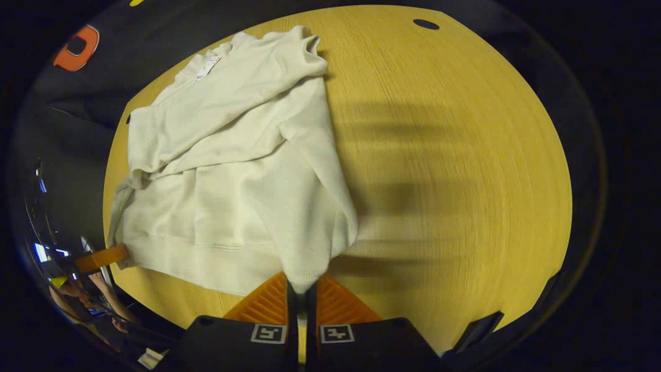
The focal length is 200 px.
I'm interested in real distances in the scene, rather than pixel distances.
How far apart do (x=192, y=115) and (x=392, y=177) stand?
278mm

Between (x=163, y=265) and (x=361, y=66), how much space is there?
1.408ft

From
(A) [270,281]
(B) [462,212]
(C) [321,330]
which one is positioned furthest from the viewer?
(B) [462,212]

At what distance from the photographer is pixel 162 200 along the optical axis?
214mm

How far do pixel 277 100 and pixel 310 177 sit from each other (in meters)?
0.132

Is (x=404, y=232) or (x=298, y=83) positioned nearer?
(x=404, y=232)

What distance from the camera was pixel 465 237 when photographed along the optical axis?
16.9 cm

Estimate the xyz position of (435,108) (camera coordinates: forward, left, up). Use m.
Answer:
(0.213, -0.136, 0.109)

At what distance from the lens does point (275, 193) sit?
0.163m

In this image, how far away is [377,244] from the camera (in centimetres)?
18.1

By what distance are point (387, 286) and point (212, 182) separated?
225 mm

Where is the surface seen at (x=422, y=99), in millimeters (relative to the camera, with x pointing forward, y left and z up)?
(220, -122, 125)

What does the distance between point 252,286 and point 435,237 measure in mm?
186

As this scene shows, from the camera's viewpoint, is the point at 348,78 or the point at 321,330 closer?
the point at 321,330

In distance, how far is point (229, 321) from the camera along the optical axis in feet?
0.203

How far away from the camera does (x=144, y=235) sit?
202 mm

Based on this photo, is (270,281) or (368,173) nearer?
(270,281)

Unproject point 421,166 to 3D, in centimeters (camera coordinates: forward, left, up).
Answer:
(19.5, -9.6, 2.3)

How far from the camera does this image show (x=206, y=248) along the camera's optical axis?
0.180 meters

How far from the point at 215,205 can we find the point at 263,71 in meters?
0.210

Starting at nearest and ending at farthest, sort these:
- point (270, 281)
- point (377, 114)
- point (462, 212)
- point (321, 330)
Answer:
point (321, 330)
point (270, 281)
point (462, 212)
point (377, 114)

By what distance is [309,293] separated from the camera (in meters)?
0.111

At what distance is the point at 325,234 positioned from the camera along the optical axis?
5.67 inches
